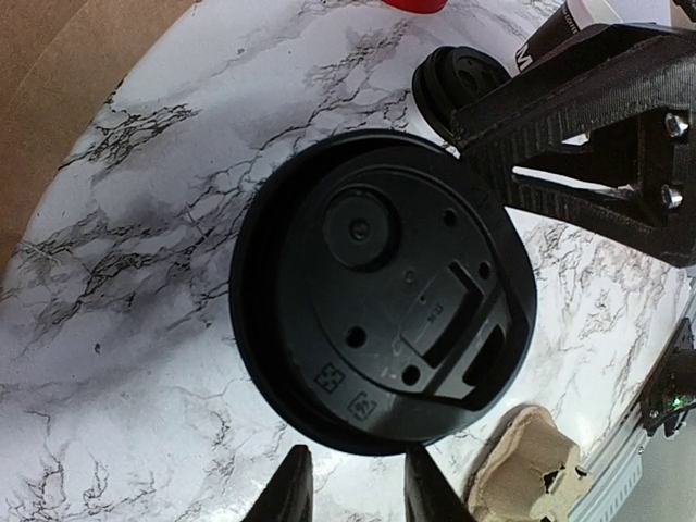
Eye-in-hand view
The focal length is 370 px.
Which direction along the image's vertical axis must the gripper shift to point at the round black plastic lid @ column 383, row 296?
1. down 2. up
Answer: 2
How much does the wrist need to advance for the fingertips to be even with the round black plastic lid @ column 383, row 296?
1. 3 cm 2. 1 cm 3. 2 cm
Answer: 2
